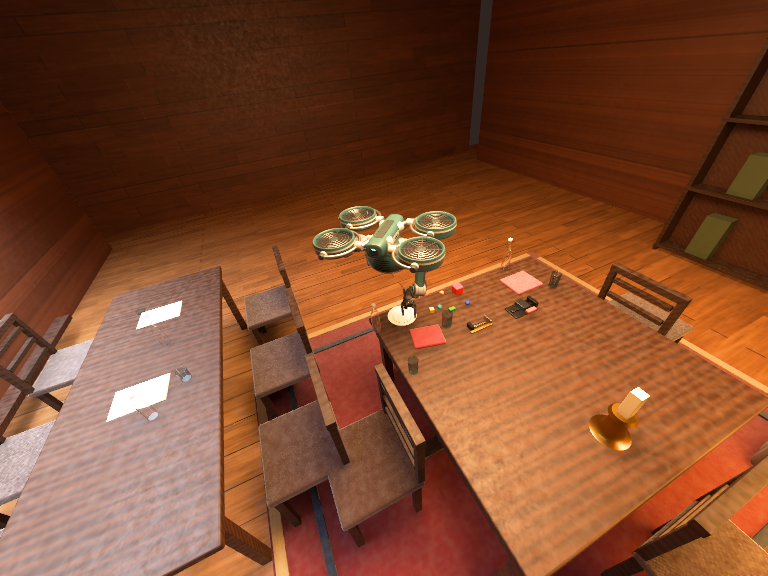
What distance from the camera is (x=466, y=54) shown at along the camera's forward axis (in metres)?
6.856

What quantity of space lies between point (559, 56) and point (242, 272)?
6285mm

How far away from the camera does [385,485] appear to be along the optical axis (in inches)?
63.07

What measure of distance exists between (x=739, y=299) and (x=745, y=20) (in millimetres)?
2992

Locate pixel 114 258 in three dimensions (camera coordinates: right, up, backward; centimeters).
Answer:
(-465.0, 50.9, -508.1)

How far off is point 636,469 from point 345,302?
2.872 m

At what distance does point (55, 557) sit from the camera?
4.125 ft

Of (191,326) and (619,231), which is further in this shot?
(619,231)

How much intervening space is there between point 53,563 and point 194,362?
1.030m

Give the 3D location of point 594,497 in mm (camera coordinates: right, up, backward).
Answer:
(907, -903, -1269)

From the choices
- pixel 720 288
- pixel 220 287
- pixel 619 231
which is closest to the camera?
pixel 220 287

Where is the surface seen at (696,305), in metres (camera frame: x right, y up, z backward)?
(3.264, -0.183, -3.076)

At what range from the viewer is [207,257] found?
189.56 inches

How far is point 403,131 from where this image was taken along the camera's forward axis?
7.221 m

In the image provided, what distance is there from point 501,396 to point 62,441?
2.501 metres

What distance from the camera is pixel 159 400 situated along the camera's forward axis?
71.49 inches

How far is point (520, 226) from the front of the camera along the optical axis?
4692mm

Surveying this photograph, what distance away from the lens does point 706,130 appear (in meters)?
3.683

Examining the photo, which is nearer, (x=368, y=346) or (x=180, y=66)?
(x=368, y=346)

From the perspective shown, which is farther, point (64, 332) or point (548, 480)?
point (64, 332)

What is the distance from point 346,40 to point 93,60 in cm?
419.8

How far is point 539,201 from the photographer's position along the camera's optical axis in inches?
210.18

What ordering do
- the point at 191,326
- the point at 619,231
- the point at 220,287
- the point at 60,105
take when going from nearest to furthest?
the point at 191,326, the point at 220,287, the point at 619,231, the point at 60,105
